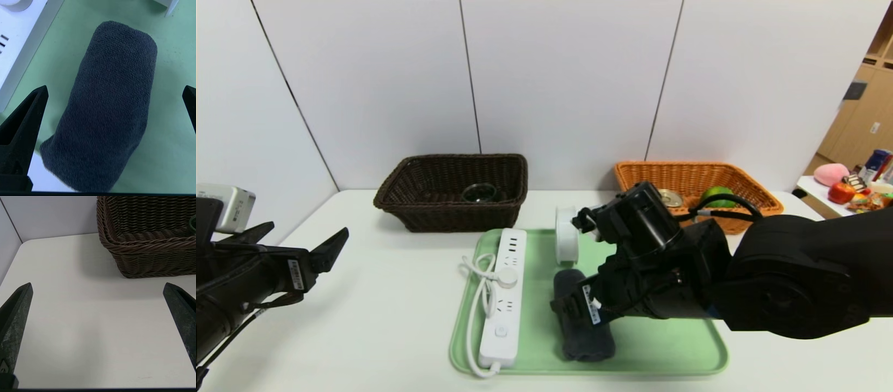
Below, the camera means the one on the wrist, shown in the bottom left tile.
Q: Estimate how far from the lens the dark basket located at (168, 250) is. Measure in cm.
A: The camera is 24.1 cm from the dark basket located at (168, 250).
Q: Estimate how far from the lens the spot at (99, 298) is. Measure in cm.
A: The camera is 31.4 cm from the spot at (99, 298).
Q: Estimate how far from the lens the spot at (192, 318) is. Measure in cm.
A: The camera is 9.1 cm from the spot at (192, 318).
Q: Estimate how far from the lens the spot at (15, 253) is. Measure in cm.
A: The camera is 43.0 cm from the spot at (15, 253).
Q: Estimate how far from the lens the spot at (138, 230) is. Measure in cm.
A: The camera is 40.5 cm from the spot at (138, 230).
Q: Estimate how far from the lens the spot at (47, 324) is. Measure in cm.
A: The camera is 28.9 cm from the spot at (47, 324).
